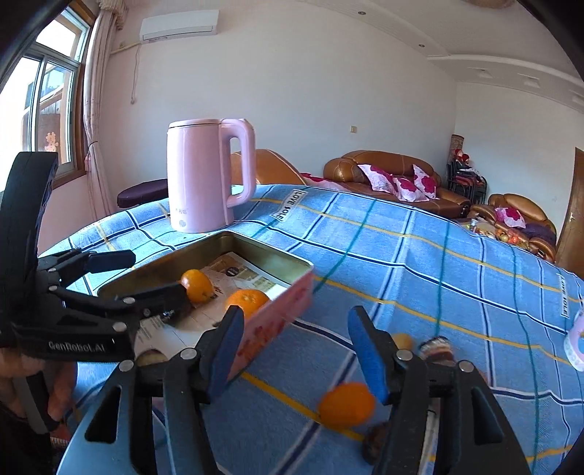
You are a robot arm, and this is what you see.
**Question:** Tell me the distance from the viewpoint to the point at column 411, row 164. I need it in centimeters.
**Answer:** 265.8 cm

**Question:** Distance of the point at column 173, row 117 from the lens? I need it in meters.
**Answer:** 1.648 m

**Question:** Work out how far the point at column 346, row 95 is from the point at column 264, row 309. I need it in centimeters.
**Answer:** 286.8 cm

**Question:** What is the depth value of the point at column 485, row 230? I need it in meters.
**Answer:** 1.428 m

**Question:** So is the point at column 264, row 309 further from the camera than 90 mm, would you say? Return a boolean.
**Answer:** True

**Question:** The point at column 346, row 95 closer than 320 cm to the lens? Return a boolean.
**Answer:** True

